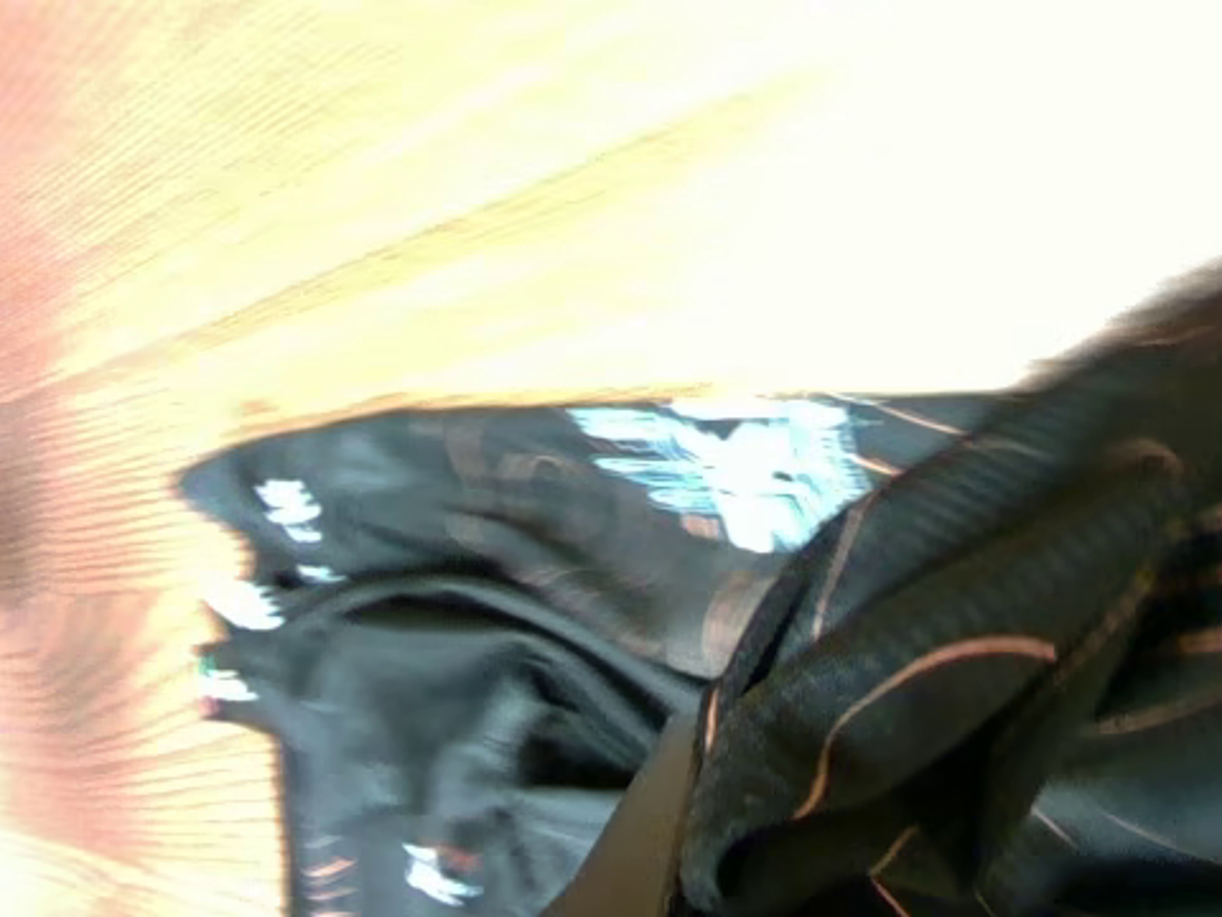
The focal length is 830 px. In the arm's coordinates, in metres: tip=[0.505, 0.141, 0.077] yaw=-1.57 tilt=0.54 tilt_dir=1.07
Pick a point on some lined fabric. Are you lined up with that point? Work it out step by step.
Lined fabric: at (1131, 683)
Going straight down, the gripper lands at: (912, 564)
Gap right in the picture ≈ 0.041 m
Gap up in the picture ≈ -0.010 m
Picture right, in the arm's axes = (cos(yaw), sin(yaw)) = (cos(-1.57), sin(-1.57)) = (0.001, -1.000)
Picture up, in the arm's axes = (-sin(yaw), cos(yaw)) = (1.000, 0.001)
Move = gap right × picture right + gap up × picture up = 0.041 × (0.001, -1.000) + (-0.010) × (1.000, 0.001) = (-0.010, -0.041) m
Target = tip + move = (0.505, 0.141) + (-0.010, -0.041) = (0.495, 0.100) m
Distance to move = √((-0.010)² + (-0.041)²) = 0.042 m
Lined up (within 0.02 m)? 0.042 ≥ 0.02, so no
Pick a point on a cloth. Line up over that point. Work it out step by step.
Cloth: at (515, 559)
Going straight down, the gripper lands at: (912, 564)
Gap right in the picture ≈ -0.099 m
Gap up in the picture ≈ -0.013 m
Picture right, in the arm's axes = (cos(yaw), sin(yaw)) = (cos(-1.57), sin(-1.57)) = (0.001, -1.000)
Picture up, in the arm's axes = (-sin(yaw), cos(yaw)) = (1.000, 0.001)
Move = gap right × picture right + gap up × picture up = -0.099 × (0.001, -1.000) + (-0.013) × (1.000, 0.001) = (-0.013, 0.099) m
Target = tip + move = (0.505, 0.141) + (-0.013, 0.099) = (0.492, 0.240) m
Distance to move = √((-0.013)² + 0.099²) = 0.100 m
Lined up to begin with (within 0.02 m)? 0.100 ≥ 0.02, so no
